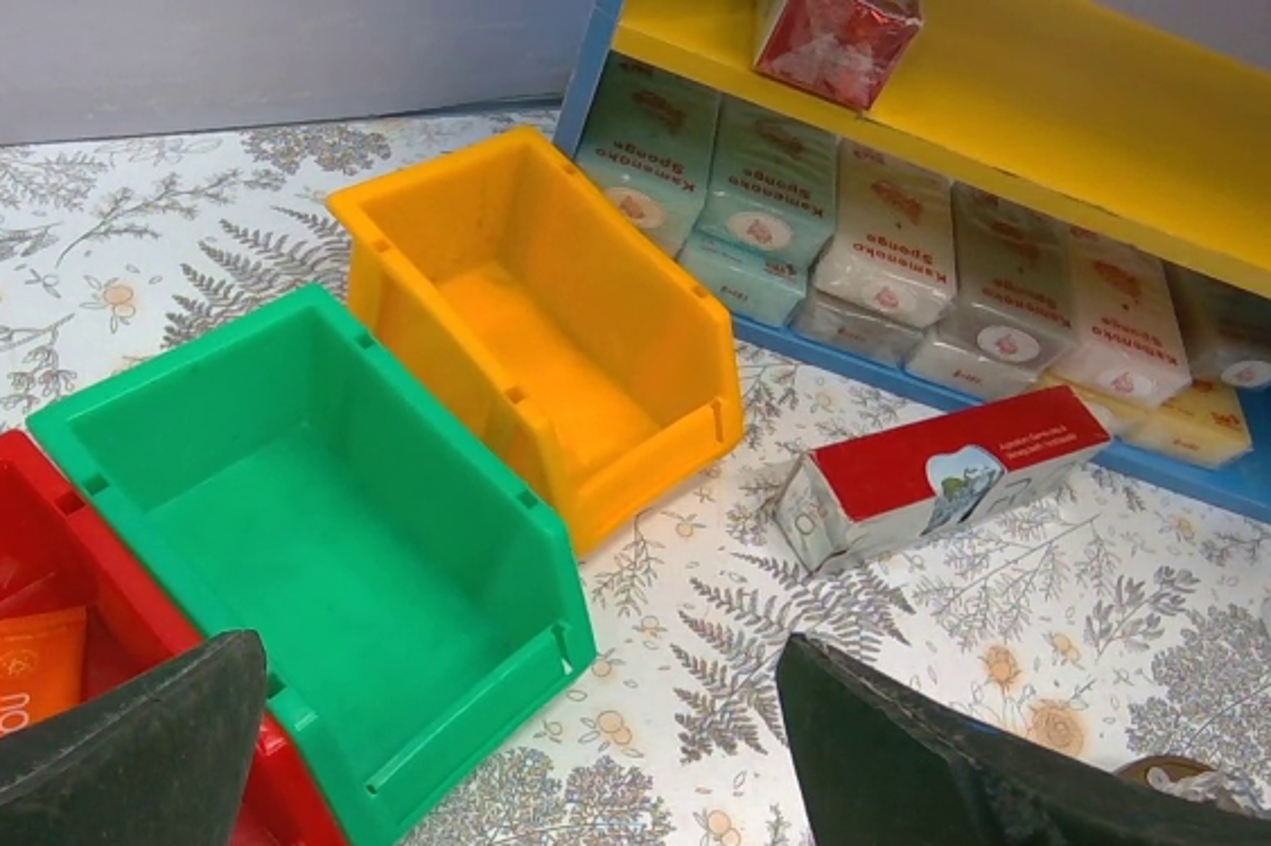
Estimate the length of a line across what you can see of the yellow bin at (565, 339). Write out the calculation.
True span ≈ 18.5 cm
Edges: (405, 169), (691, 473)
Span in pixels = √((691 - 405)² + (473 - 169)²) = 417 px
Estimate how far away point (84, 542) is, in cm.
27.2
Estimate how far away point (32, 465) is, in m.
0.280
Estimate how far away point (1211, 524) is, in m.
0.528
